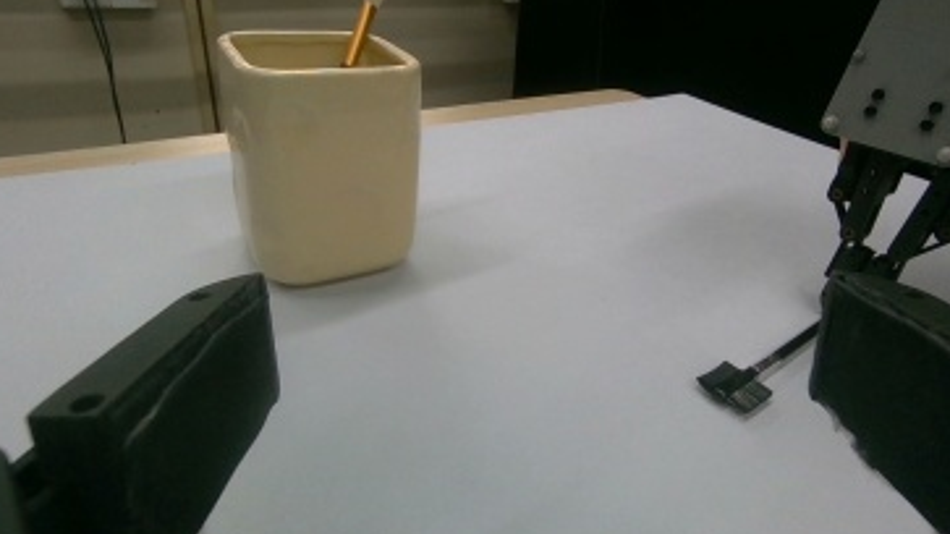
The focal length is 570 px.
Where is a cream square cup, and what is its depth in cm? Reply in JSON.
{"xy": [320, 119], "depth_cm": 24.3}
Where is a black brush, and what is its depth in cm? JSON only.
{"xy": [731, 383], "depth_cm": 25.6}
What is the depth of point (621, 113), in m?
0.61
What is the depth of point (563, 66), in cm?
153.8
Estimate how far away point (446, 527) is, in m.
0.19
